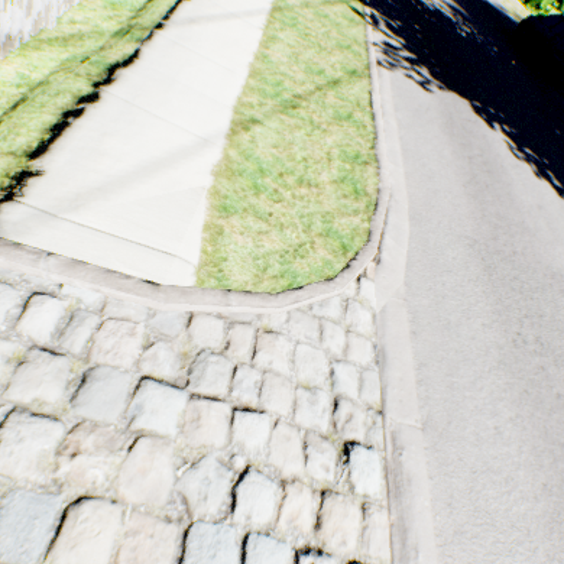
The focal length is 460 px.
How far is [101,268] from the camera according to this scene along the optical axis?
10.3 ft

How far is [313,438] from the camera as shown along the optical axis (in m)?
3.09

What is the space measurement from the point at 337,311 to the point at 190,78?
317cm

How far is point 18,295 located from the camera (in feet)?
9.25

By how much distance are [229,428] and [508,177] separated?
24.6ft

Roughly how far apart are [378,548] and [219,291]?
200cm

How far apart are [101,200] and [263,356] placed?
1694 millimetres

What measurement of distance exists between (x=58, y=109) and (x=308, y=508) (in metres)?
3.65

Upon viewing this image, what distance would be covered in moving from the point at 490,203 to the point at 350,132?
2.64 meters

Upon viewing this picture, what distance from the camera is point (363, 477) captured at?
3.08 meters

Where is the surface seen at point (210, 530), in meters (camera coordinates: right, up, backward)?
(-0.38, -1.33, -2.46)

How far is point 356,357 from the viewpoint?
12.4 feet

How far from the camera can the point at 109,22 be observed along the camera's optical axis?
536 centimetres

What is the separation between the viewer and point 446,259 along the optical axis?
5.44m

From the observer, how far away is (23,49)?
4.36 metres

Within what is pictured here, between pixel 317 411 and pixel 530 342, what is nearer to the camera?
pixel 317 411

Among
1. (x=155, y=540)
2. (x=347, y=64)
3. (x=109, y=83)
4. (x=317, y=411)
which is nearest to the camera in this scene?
(x=155, y=540)

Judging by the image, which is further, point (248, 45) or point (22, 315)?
point (248, 45)

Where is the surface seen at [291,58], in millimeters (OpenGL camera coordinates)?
(141, 3286, -6865)

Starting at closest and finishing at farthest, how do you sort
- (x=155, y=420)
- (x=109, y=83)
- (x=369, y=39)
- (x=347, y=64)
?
(x=155, y=420) → (x=109, y=83) → (x=347, y=64) → (x=369, y=39)

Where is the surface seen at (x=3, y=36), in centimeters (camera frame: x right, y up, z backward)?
(-231, 203, -389)

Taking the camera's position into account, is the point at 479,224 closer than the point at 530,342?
No

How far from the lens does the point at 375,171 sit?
5.83 meters
